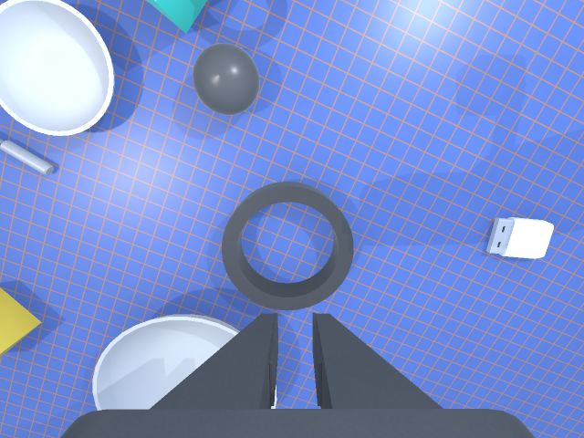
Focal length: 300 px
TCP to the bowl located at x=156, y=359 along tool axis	12 cm
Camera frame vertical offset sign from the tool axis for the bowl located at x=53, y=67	up
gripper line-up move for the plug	18 cm to the right; 0 cm up
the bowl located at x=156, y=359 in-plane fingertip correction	12 cm to the left; 11 cm down
